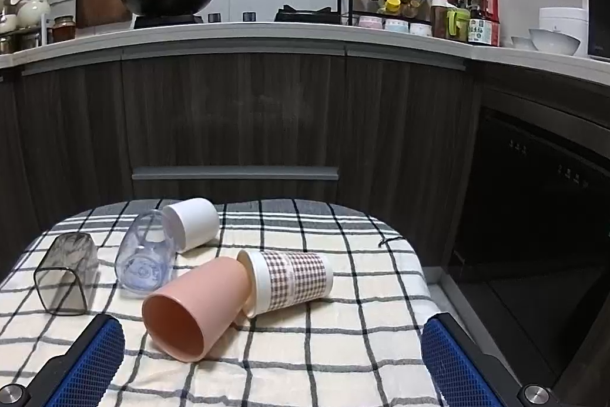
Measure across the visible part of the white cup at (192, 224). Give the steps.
Real size ~ 6.4 cm
Endpoints: (183, 201), (200, 244)
Size in the image = sqrt((200 - 183)**2 + (244 - 201)**2) = 46 px
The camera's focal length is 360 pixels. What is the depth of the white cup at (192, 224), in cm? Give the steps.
Depth = focal length * real size / size in the image = 360 * 6.4 / 46 = 50.1 cm
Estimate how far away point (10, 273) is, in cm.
42.5
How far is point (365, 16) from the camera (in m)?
1.08
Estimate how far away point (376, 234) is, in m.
0.55
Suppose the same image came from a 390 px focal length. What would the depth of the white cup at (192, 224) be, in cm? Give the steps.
Depth = focal length * real size / size in the image = 390 * 6.4 / 46 = 54.3 cm
